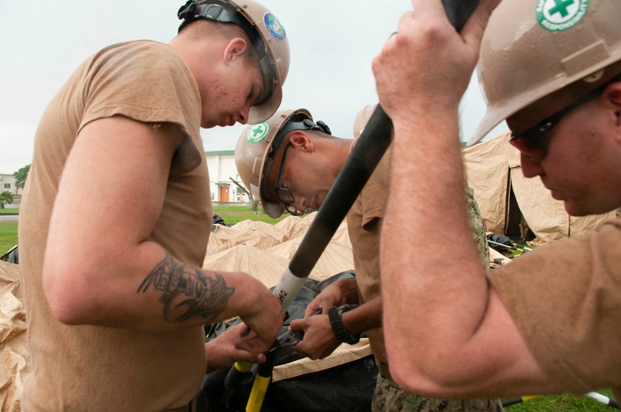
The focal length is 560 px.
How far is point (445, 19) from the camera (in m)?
0.597
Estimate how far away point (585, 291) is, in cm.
54.5
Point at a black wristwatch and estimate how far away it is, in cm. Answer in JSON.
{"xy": [339, 325], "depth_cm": 101.6}
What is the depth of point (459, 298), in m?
0.564
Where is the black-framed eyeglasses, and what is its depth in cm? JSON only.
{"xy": [284, 190], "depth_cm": 136.0}
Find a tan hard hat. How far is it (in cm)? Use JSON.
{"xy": [263, 154], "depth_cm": 133.1}
